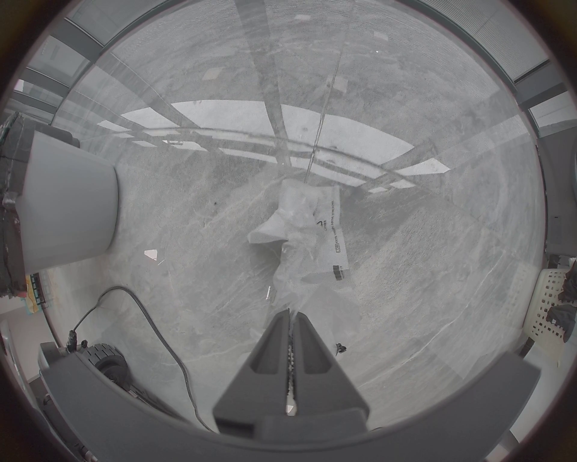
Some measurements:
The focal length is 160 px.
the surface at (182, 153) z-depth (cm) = 16.4
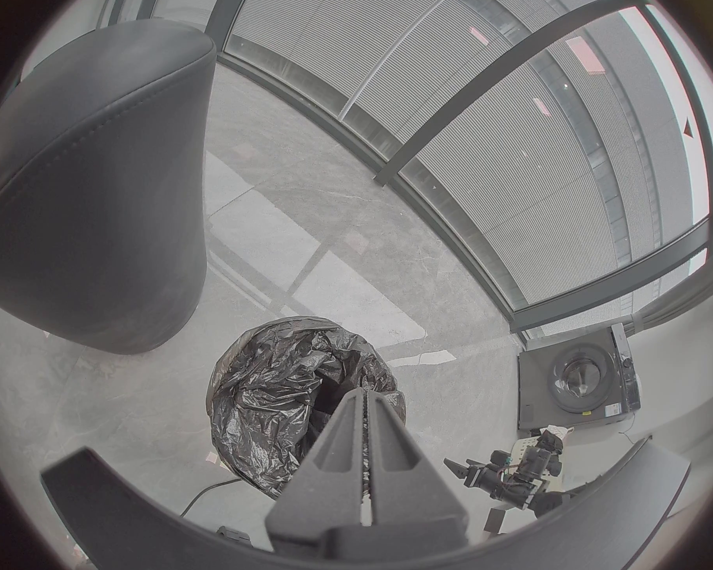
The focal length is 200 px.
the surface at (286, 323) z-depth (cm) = 24.4
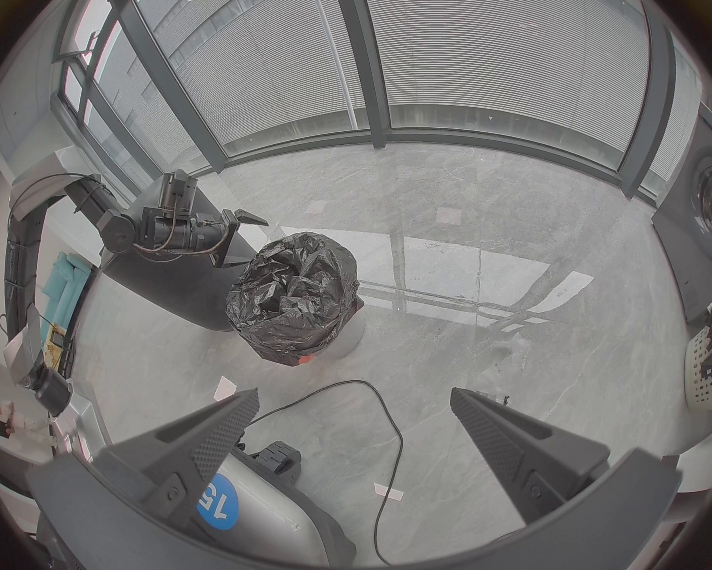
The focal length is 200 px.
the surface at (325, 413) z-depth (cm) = 44.9
